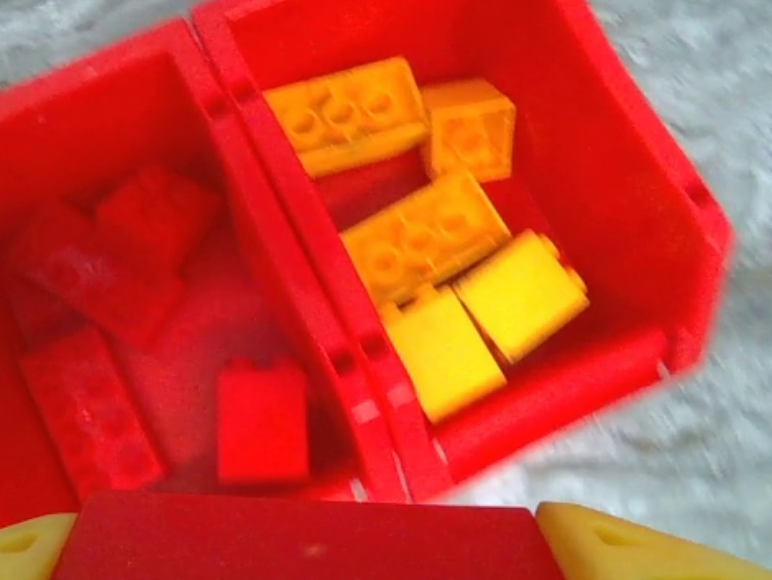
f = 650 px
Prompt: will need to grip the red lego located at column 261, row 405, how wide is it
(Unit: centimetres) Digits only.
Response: 3.1

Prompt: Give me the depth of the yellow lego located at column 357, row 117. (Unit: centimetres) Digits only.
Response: 25.6

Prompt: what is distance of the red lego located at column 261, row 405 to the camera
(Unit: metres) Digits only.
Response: 0.228

